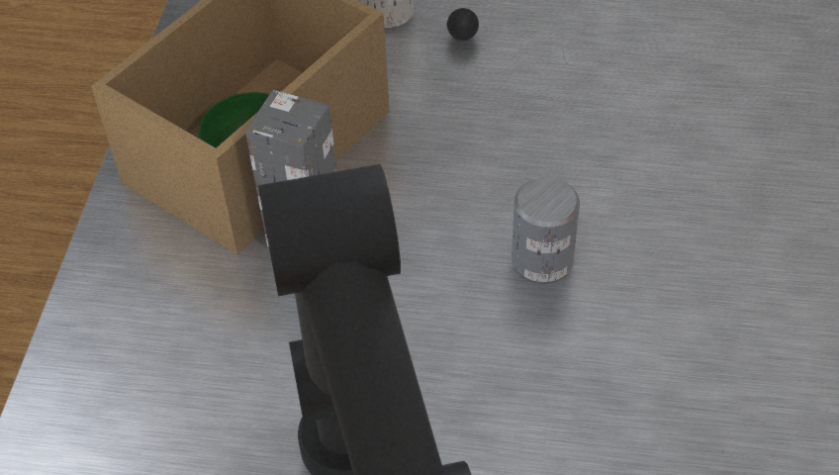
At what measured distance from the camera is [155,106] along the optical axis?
5.118ft

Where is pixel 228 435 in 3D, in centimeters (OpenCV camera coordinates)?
(-20.8, 21.5, 135.6)

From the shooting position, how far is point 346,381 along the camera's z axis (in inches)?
33.65

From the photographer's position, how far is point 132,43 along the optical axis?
2711 millimetres

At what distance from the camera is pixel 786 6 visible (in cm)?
177.5

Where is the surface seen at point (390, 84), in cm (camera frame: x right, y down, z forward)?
(-4.0, -20.7, 169.6)

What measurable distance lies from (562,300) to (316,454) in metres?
0.35

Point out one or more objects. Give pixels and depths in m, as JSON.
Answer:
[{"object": "ball", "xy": [462, 24], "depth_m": 1.714}]

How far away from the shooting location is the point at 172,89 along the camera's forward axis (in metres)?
1.57

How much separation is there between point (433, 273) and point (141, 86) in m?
0.42

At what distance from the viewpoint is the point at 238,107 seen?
5.318 feet

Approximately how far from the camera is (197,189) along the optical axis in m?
1.47

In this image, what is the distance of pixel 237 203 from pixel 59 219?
1051 millimetres

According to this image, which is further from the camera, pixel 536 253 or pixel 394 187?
pixel 394 187

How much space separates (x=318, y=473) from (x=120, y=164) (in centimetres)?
50.1

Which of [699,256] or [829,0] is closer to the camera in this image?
[699,256]

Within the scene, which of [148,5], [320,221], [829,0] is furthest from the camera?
[148,5]

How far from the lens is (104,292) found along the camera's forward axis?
4.869ft
